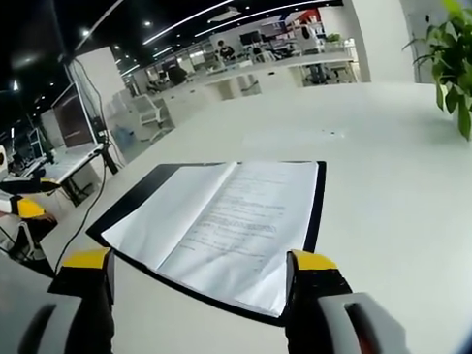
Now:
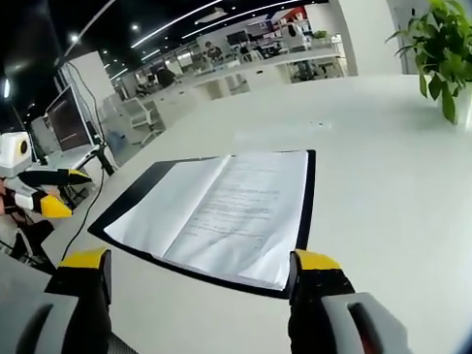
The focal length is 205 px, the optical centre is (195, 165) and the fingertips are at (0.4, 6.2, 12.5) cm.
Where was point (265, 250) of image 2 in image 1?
[265, 273]
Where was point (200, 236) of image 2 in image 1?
[197, 251]
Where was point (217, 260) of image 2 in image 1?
[213, 279]
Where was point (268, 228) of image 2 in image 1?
[271, 247]
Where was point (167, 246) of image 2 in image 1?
[162, 259]
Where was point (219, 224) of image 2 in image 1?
[219, 239]
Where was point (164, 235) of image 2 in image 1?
[162, 244]
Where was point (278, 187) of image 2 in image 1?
[284, 202]
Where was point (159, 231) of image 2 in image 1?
[157, 240]
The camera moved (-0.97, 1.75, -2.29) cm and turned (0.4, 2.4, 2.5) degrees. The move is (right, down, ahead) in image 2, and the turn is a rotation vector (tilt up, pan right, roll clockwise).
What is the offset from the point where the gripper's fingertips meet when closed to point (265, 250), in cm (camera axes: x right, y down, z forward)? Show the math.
Same point in image 1: (265, 273)
Lens distortion: too large to triangulate
Depth by eye ≈ 23.0 cm
Right of the camera ≈ 8.7 cm
Down from the camera ≈ 10.6 cm
Offset = (right, down, depth) - fingertips = (8.7, 10.6, 23.0) - (0.4, 6.2, 12.5) = (8.3, 4.4, 10.5) cm
Between the fingers? no
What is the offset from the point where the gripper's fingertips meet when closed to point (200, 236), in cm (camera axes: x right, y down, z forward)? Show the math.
Same point in image 1: (197, 251)
Lens distortion: too large to triangulate
Depth by eye ≈ 30.3 cm
Right of the camera ≈ 0.7 cm
Down from the camera ≈ 10.9 cm
Offset = (right, down, depth) - fingertips = (0.7, 10.9, 30.3) - (0.4, 6.2, 12.5) = (0.3, 4.7, 17.8) cm
Between the fingers? no
